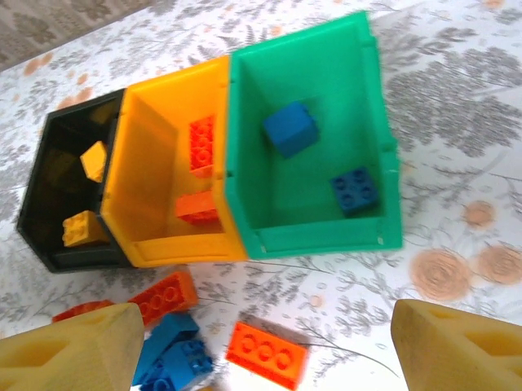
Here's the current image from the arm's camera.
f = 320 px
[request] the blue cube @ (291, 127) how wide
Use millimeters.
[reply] 44 mm
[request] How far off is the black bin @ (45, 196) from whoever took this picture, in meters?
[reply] 0.347 m
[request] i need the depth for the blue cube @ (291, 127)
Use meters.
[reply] 0.288 m
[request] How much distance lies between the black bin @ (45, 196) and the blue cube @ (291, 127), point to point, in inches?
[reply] 11.0 in
